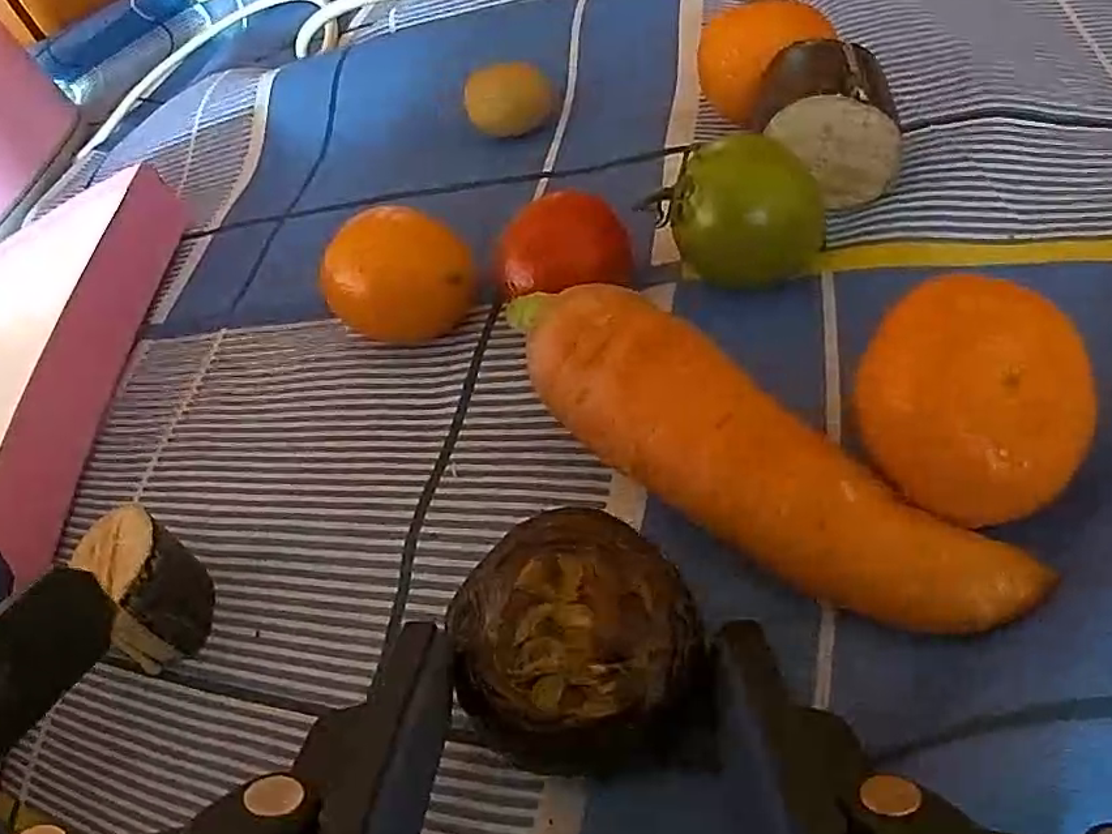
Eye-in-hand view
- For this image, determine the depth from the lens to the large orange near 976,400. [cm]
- 10.8 cm
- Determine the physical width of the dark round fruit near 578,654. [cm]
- 3.7 cm
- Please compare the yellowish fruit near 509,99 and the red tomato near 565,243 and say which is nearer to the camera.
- the red tomato
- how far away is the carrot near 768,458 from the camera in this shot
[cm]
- 12.2 cm
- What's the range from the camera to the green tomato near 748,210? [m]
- 0.156 m
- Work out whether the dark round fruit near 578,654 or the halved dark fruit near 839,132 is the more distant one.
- the halved dark fruit
